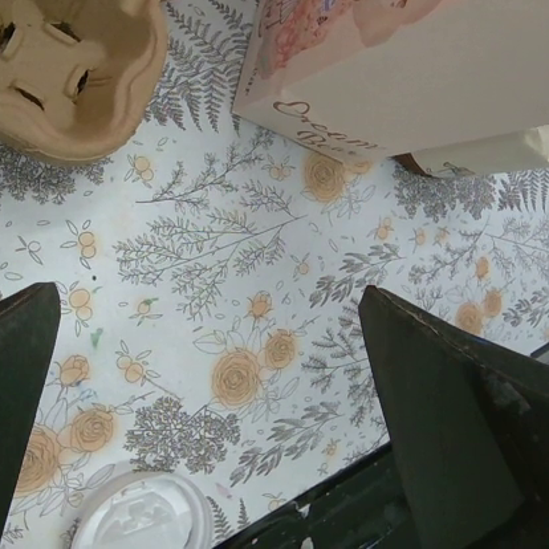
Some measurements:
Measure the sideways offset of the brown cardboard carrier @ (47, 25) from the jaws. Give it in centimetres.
Roughly 9.3cm left for the brown cardboard carrier @ (47, 25).
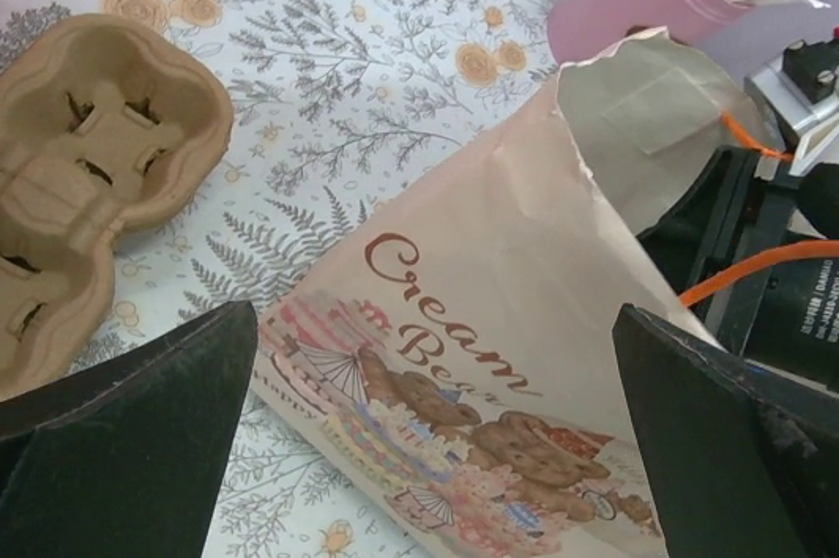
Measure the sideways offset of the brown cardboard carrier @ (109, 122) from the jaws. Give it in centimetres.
Roughly 19.5cm left for the brown cardboard carrier @ (109, 122).
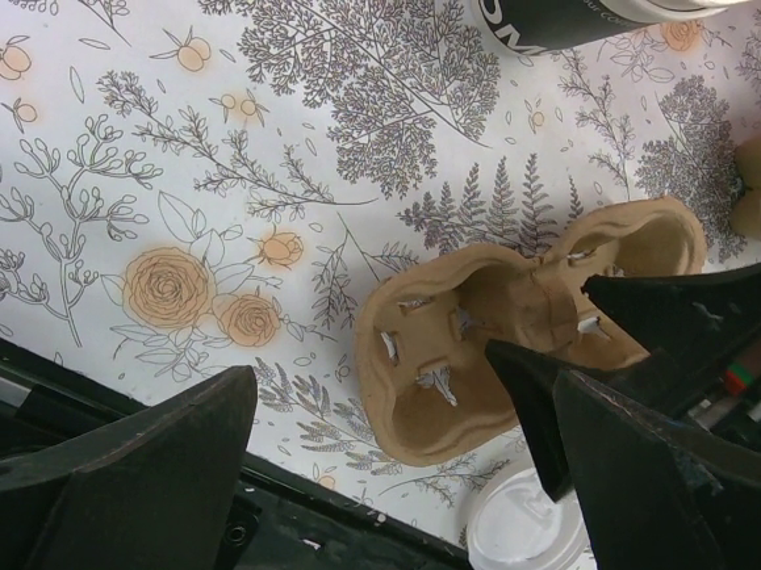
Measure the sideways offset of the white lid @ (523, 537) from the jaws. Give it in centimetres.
Roughly 7.8cm right for the white lid @ (523, 537).
